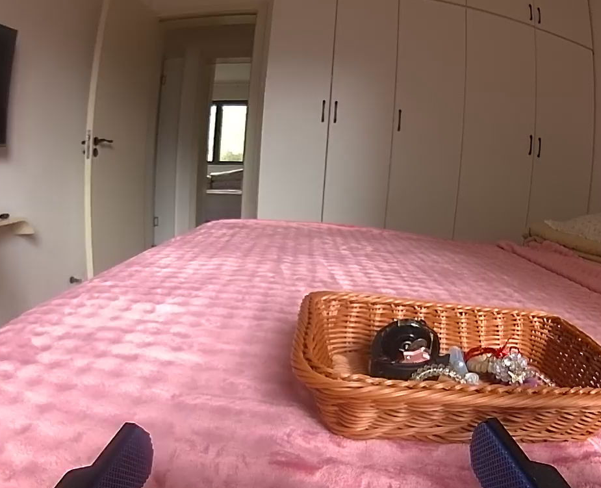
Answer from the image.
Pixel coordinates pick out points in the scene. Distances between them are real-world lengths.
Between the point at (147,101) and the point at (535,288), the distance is 2.83 m.
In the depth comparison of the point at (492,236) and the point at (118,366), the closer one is the point at (118,366).
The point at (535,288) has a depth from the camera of 0.80 m.
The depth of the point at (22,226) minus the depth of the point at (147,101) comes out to -1.15 m.
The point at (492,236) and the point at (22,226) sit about 2.55 m from each other.
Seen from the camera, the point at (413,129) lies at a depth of 2.14 m.
